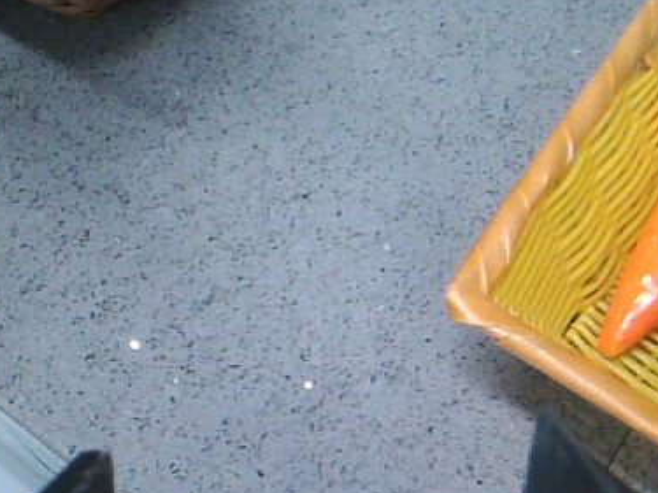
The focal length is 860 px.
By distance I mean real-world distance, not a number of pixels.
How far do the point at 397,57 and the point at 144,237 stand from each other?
155 millimetres

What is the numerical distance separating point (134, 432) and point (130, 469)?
0.57 inches

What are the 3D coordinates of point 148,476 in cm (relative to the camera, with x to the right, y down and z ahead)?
(-6.7, 8.6, 31.9)

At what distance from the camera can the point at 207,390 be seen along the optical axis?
0.337 metres

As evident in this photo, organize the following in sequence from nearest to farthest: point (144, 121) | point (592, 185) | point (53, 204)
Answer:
point (592, 185)
point (53, 204)
point (144, 121)

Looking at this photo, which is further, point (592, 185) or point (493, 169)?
point (493, 169)

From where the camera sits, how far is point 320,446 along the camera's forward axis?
324 millimetres

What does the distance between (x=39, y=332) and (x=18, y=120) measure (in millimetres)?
117

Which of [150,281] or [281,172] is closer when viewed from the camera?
[150,281]

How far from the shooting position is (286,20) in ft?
1.460

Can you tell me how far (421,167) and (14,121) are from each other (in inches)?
7.66

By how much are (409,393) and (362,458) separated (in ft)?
0.105

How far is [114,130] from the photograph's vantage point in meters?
0.408

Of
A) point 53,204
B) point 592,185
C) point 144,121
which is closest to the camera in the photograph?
point 592,185

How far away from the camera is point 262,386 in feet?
1.107

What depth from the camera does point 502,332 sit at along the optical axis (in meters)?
0.269

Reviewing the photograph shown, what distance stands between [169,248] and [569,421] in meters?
0.179

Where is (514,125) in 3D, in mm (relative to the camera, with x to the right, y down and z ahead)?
(86, -56, 405)

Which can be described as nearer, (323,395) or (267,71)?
(323,395)

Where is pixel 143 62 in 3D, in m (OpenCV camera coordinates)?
(-0.093, -0.091, 0.431)

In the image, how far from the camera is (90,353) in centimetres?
34.6

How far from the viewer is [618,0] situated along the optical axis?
44.7cm

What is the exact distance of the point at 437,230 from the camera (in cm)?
37.5
